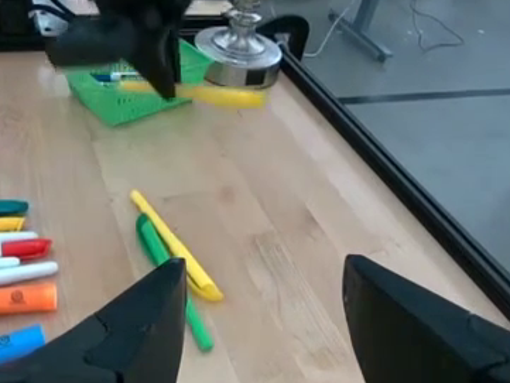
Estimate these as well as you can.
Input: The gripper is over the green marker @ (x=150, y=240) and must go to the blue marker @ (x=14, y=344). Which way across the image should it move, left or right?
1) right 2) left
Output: 2) left
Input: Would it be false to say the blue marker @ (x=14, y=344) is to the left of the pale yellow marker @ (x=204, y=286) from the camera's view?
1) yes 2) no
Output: 2) no
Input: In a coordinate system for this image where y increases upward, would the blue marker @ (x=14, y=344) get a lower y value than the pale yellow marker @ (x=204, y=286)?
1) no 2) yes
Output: 2) yes
